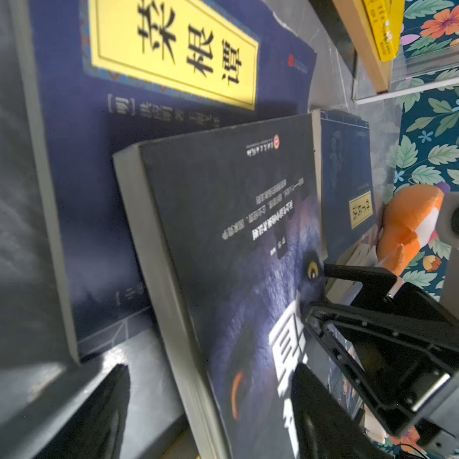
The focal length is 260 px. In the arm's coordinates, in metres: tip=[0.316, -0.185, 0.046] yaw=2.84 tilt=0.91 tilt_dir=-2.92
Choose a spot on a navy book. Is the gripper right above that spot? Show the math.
Navy book: at (137, 70)
Spot straight below the gripper: (204, 377)
Gap right in the picture ≈ -0.020 m
Gap up in the picture ≈ 0.098 m
Picture right, in the arm's axes = (cos(yaw), sin(yaw)) = (cos(2.84), sin(2.84)) = (-0.955, 0.297)
Picture up, in the arm's axes = (-sin(yaw), cos(yaw)) = (-0.297, -0.955)
Move = gap right × picture right + gap up × picture up = -0.020 × (-0.955, 0.297) + 0.098 × (-0.297, -0.955) = (-0.010, -0.100) m
New position = tip + move = (0.316, -0.185) + (-0.010, -0.100) = (0.306, -0.285) m
Distance to move = √((-0.010)² + (-0.100)²) = 0.100 m
Lined up (within 0.02 m)? 0.100 ≥ 0.02, so no
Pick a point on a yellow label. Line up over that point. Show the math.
Yellow label: at (170, 42)
Spot straight below the gripper: (204, 377)
Gap right in the picture ≈ -0.009 m
Gap up in the picture ≈ 0.112 m
Picture right, in the arm's axes = (cos(yaw), sin(yaw)) = (cos(2.84), sin(2.84)) = (-0.955, 0.297)
Picture up, in the arm's axes = (-sin(yaw), cos(yaw)) = (-0.297, -0.955)
Move = gap right × picture right + gap up × picture up = -0.009 × (-0.955, 0.297) + 0.112 × (-0.297, -0.955) = (-0.025, -0.110) m
New position = tip + move = (0.316, -0.185) + (-0.025, -0.110) = (0.291, -0.295) m
Distance to move = √((-0.025)² + (-0.110)²) = 0.113 m
Already lined up (within 0.02 m)? 0.113 ≥ 0.02, so no
